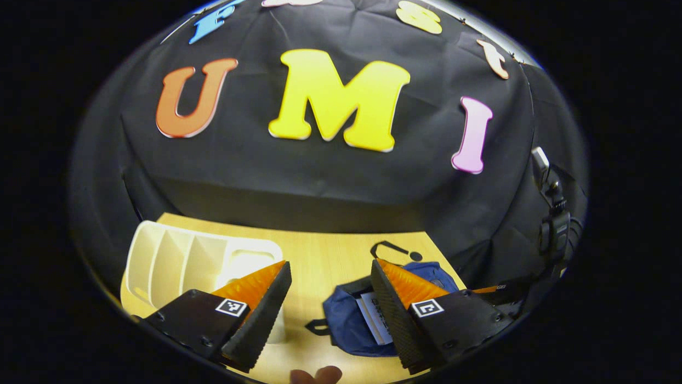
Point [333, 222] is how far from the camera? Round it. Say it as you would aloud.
fifty-six centimetres
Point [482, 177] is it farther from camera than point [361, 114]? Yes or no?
yes
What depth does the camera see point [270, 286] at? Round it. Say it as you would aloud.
nine centimetres
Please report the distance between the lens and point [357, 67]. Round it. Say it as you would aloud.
thirty-two centimetres
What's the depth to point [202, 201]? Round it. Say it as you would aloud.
forty-three centimetres
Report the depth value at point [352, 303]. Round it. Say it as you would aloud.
thirty-two centimetres
